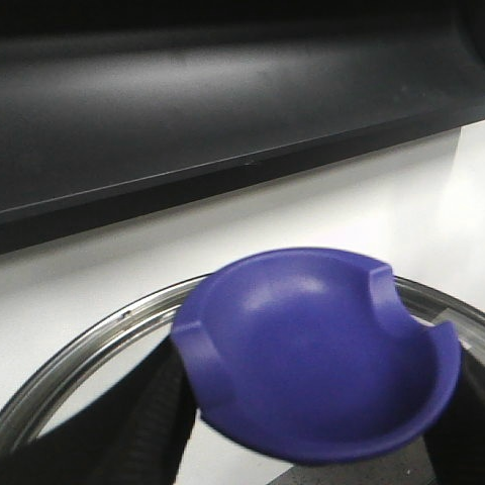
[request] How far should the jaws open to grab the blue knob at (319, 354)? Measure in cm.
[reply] 5.7 cm
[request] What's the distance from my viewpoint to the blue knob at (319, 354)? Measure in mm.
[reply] 114 mm
